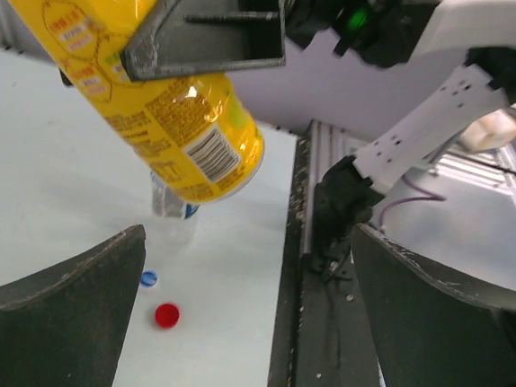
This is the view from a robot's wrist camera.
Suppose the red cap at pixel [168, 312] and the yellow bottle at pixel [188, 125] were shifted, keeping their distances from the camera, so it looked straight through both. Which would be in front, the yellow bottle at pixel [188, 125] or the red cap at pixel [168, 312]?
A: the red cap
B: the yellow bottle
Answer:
B
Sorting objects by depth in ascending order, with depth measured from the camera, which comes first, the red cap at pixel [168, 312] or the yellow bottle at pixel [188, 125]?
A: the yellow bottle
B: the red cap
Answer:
A
